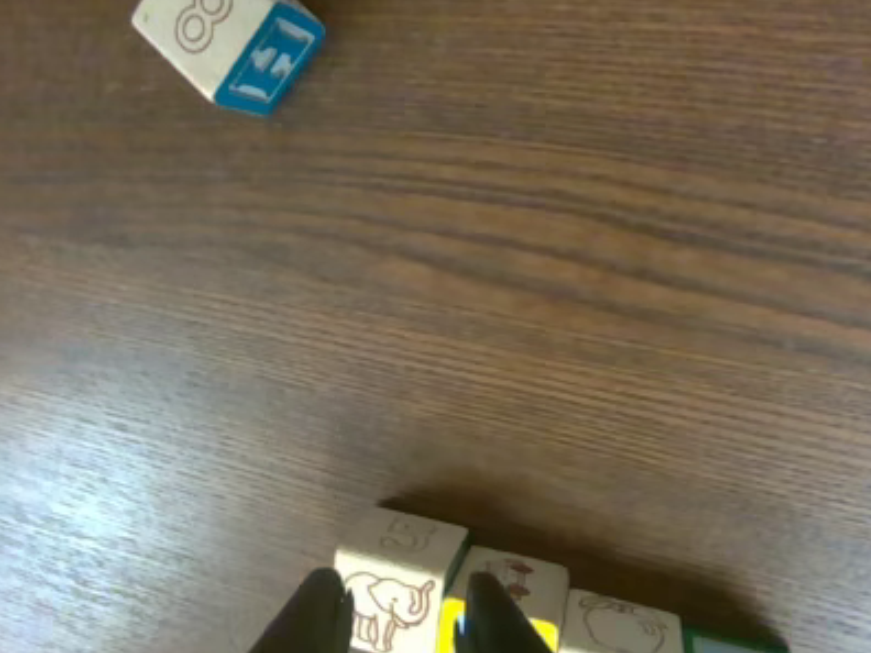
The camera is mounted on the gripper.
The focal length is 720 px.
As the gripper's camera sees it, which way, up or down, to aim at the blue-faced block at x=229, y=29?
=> up
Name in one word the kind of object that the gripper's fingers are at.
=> Block
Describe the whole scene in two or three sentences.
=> Several toy blocks with printed pictures and coloured faces sit on a dark brown wood-grain surface. One with a blue face and a number 8 is alone near the top left, while the others are lined up in a row at the bottom, where the dark gripper fingers are. Light reflects off the surface at the lower left.
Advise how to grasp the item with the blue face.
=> Align the fingers with two opposite sides and squeeze gently.
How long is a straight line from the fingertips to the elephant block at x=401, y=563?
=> 94 millimeters
